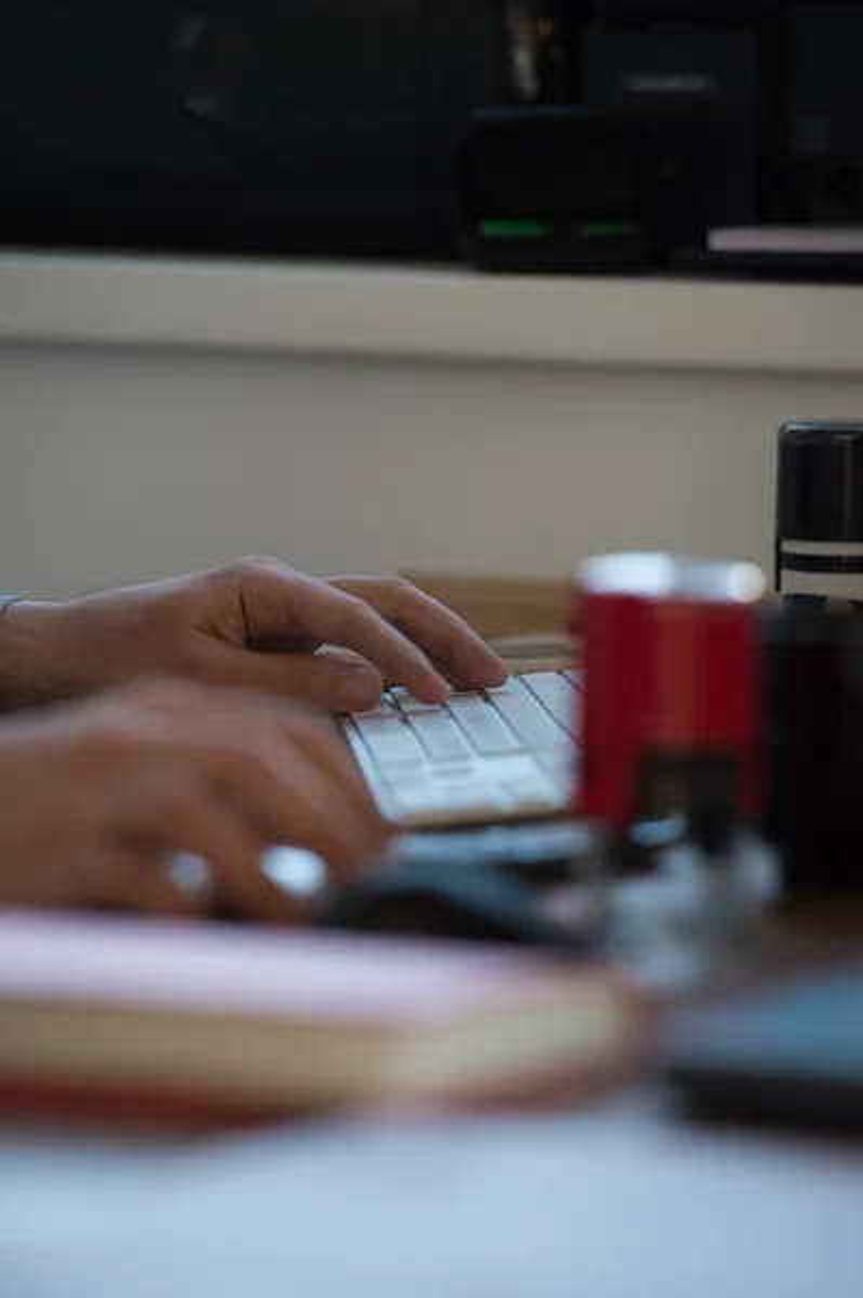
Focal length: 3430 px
Depth reading at the black mouse? Answer in m. Leave out the unit.
1.2
Of the two, the white keyboard and the spot at pixel (148, 808), which one is farther back?
white keyboard
Could you estimate how far the spot at pixel (154, 883) is from the camera? Answer in m. Leave out the unit.
1.3
Quick sanity check: the spot at pixel (468, 805) more than 2 m out from the camera?
Nope.
